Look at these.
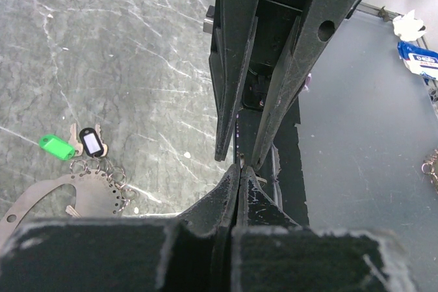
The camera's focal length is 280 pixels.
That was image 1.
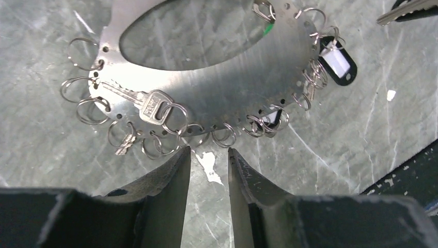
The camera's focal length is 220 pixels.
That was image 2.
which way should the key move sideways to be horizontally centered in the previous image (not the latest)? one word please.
right
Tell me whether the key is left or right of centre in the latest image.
left
